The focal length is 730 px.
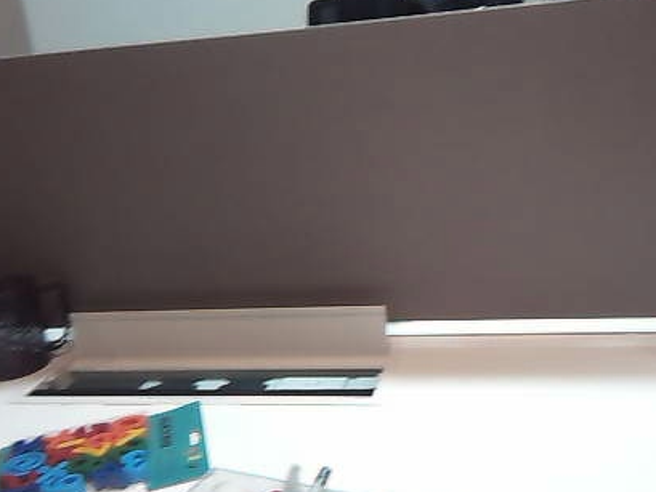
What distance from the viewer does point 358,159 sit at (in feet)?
2.45

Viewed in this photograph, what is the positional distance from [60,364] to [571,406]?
567mm

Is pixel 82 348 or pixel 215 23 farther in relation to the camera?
pixel 215 23

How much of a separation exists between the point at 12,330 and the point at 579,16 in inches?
26.61

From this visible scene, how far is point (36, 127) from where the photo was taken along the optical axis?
826 millimetres

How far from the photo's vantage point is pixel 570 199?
2.322 ft

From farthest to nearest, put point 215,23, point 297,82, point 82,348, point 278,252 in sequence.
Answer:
point 215,23, point 82,348, point 278,252, point 297,82

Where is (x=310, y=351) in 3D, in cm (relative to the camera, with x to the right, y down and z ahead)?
(-1.9, 11.4, 79.1)

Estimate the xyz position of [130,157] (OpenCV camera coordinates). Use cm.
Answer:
(-21.4, -9.6, 81.0)

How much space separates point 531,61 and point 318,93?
212 mm

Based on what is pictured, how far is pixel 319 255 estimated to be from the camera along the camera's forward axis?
79.4 cm

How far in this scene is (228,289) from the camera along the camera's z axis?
835mm

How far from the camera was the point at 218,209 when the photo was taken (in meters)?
0.81

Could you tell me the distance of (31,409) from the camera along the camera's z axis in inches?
29.87

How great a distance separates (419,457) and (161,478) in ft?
0.69

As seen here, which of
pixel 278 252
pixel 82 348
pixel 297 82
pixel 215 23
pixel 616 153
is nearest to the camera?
pixel 616 153

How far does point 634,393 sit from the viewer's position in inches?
25.01

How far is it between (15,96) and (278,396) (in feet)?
1.44

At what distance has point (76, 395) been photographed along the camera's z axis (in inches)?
30.69

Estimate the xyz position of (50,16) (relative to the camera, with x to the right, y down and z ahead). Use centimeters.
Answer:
(-77.5, -64.4, 210.1)

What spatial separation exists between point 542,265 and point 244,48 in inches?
14.78

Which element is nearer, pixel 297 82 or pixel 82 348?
pixel 297 82
